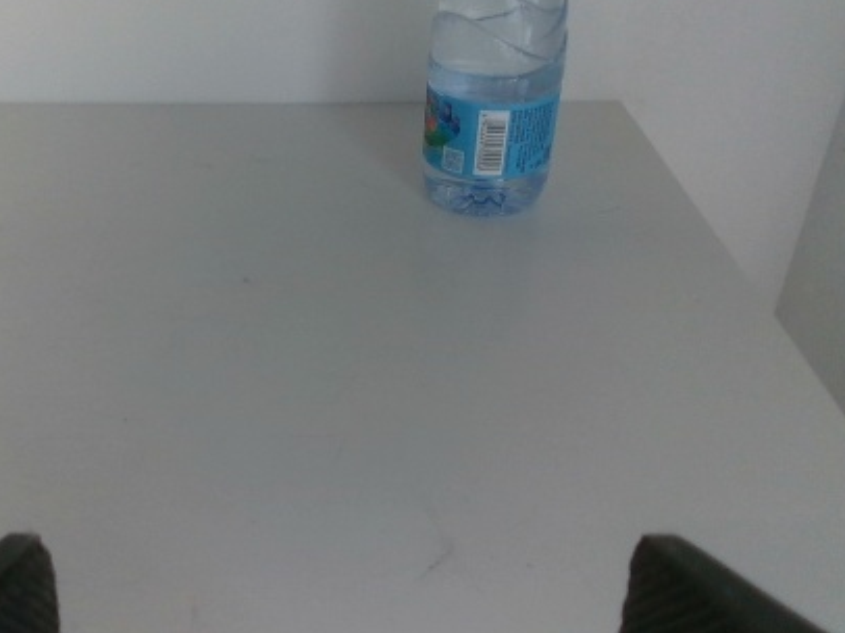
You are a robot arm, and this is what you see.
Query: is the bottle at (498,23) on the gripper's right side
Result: yes
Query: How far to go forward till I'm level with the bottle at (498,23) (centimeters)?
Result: Around 34.9 cm forward.
